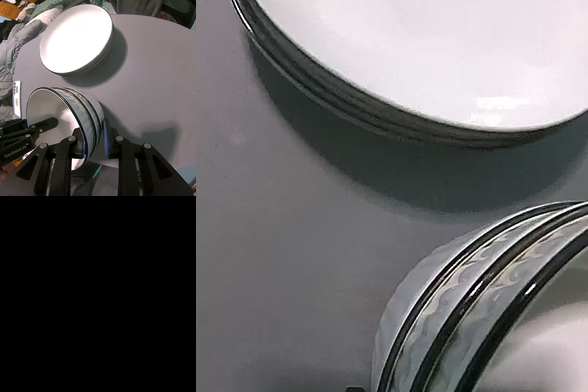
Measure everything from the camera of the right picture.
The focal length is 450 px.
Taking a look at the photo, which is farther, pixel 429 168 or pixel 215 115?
pixel 429 168

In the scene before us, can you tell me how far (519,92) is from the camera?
0.174 meters

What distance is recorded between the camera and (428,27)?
0.181 m

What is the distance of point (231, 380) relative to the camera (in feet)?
0.503

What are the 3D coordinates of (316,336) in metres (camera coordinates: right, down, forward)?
(-0.030, 0.054, 0.165)

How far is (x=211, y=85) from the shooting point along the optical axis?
0.165 meters

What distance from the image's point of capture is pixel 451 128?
149mm

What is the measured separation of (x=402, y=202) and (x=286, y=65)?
2.79 inches

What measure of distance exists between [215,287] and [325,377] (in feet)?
0.182

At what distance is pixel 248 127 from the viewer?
0.167 m

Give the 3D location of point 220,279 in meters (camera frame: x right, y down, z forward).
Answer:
(-0.065, 0.029, 0.157)

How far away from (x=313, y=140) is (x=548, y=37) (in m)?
0.114

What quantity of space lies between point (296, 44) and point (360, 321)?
0.105 m

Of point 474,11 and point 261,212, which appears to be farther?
point 474,11

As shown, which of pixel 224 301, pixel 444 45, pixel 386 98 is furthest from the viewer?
pixel 444 45

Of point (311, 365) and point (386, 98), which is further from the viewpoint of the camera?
point (311, 365)

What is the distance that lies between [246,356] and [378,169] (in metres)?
0.090

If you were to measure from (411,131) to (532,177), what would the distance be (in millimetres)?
74

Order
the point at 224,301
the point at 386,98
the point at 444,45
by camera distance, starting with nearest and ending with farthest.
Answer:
the point at 386,98 → the point at 224,301 → the point at 444,45

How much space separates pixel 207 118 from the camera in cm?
16.3

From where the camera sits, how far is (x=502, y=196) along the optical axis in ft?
0.636

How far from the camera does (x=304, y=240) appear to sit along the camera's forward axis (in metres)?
0.169

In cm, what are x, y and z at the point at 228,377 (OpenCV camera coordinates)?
(-6.4, 6.7, 15.3)
